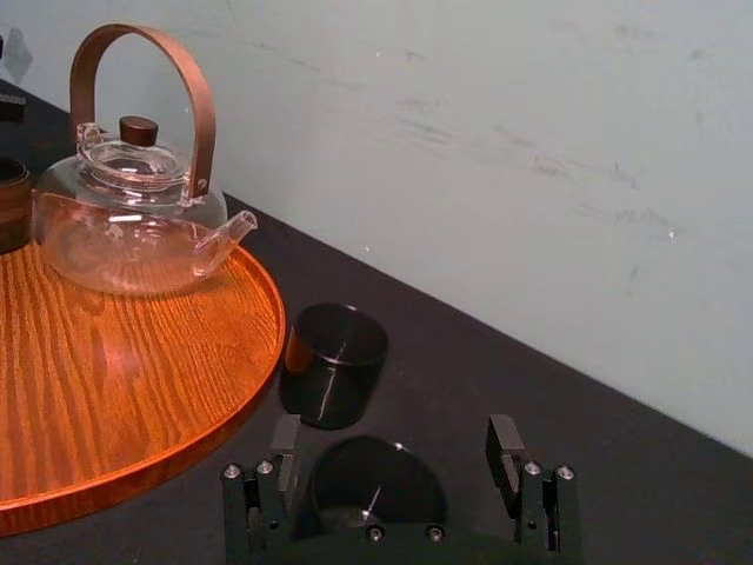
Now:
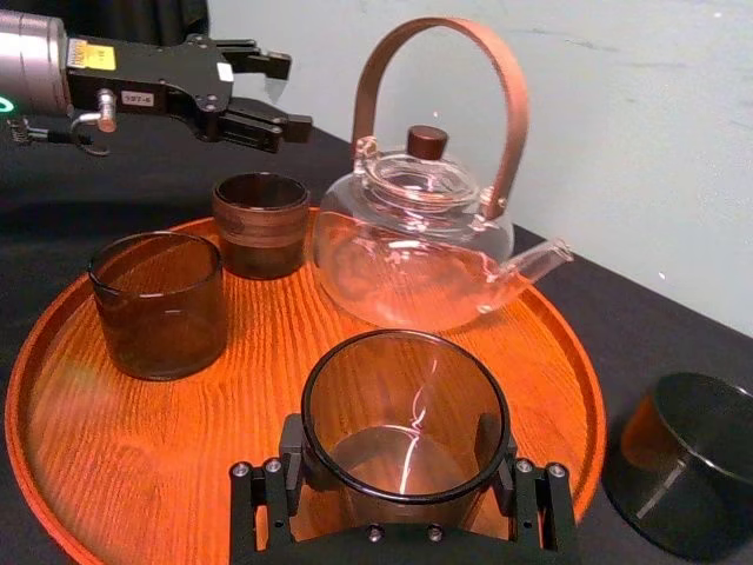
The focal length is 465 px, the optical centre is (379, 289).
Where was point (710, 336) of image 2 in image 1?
[390, 289]
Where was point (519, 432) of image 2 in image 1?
[218, 364]
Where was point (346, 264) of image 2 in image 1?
[70, 239]
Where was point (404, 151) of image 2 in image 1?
[118, 138]
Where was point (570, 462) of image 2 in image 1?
[254, 380]
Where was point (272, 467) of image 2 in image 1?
out of view
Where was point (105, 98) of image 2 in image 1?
out of view
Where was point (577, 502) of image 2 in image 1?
[247, 399]
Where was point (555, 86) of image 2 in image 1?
[279, 93]
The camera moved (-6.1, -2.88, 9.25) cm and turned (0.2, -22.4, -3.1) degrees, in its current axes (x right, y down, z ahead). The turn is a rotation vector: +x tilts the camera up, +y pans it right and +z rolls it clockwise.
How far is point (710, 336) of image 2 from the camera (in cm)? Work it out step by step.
In image 1: (390, 289)
Lens distortion: small
Corrected for the turn = (390, 289) rotated by (-0.2, 22.4, 3.1) degrees = (583, 297)
Disparity in x = 583 - 710 = -127 px
Pixels from centre = 583 - 379 = 204 px
Depth = (focal length * move right - pixels from centre * move ahead) / disparity = (465 * (-6.1) - 204 * 9.25) / (-127) = (-2836.5 - 1887) / (-127) = -4723.5 / (-127) = 37.2 cm
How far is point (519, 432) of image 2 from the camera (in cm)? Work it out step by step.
In image 1: (218, 364)
Lens distortion: small
Corrected for the turn = (218, 364) rotated by (-0.2, 22.4, 3.1) degrees = (402, 358)
Disparity in x = 402 - 519 = -117 px
Pixels from centre = 402 - 379 = 23 px
Depth = (focal length * move right - pixels from centre * move ahead) / disparity = (465 * (-6.1) - 23 * 9.25) / (-117) = (-2836.5 - 212.75) / (-117) = -3049.25 / (-117) = 26.1 cm
